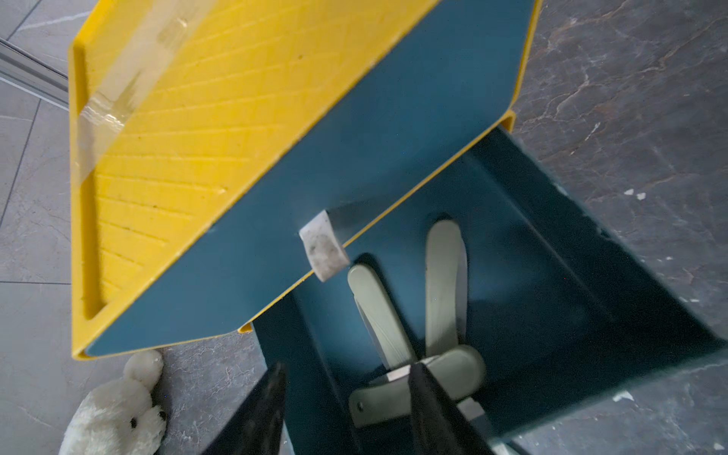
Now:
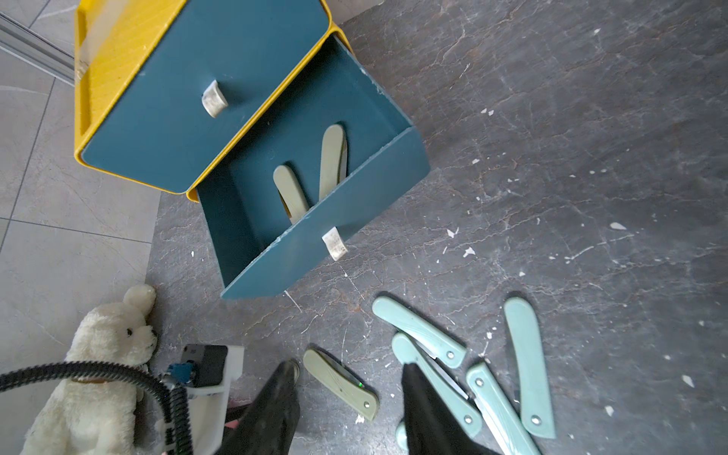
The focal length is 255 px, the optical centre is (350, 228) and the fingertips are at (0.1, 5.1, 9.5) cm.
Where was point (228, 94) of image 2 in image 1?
[337, 222]
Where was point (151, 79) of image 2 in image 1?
[222, 233]
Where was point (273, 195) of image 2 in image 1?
[348, 301]
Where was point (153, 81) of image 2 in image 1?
[224, 235]
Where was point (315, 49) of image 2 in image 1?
[471, 144]
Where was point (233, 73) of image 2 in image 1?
[351, 195]
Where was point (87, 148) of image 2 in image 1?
[95, 342]
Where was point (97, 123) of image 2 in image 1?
[117, 313]
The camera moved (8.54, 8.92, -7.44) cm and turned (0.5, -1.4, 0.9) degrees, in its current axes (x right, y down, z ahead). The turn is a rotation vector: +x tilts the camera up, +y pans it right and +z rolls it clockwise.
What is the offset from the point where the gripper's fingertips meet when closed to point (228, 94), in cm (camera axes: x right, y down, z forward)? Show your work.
In image 1: (337, 222)
Lens distortion: small
With the camera's turn undone = (337, 222) rotated by (-0.5, 1.4, -0.9) degrees = (343, 224)
Parallax in y = 224 − 94 = 130 px
Pixels from centre = 224 − 228 = -4 px
Depth = (focal length × move down − pixels from centre × move ahead) / parallax = (255 × 8.92 − (-4) × (-7.44)) / 130 = (2274.6 − 29.76) / 130 = 2244.84 / 130 = 17.3 cm
Right of the camera ≈ -8.2 cm
Down from the camera ≈ -8.4 cm
From the fingertips = (right, down, depth) − fingertips = (-8.2, -8.4, 17.3) − (0.1, 5.1, 9.5) = (-8.3, -13.5, 7.8) cm
Is that point where the fingertips would close? no
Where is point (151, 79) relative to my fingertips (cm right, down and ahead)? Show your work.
In image 1: (222, 233)
Lens distortion: small
With the camera's turn undone = (222, 233) rotated by (-0.5, 1.4, -0.9) degrees = (230, 237)
Parallax in y = 237 − 79 = 158 px
Pixels from centre = 237 − 228 = 9 px
Depth = (focal length × move down − pixels from centre × move ahead) / parallax = (255 × 8.92 − 9 × (-7.44)) / 158 = (2274.6 − (-66.96)) / 158 = 2341.56 / 158 = 14.8 cm
Right of the camera ≈ -11.5 cm
Down from the camera ≈ -8.1 cm
From the fingertips = (right, down, depth) − fingertips = (-11.5, -8.1, 14.8) − (0.1, 5.1, 9.5) = (-11.6, -13.2, 5.3) cm
Is that point where the fingertips would close? no
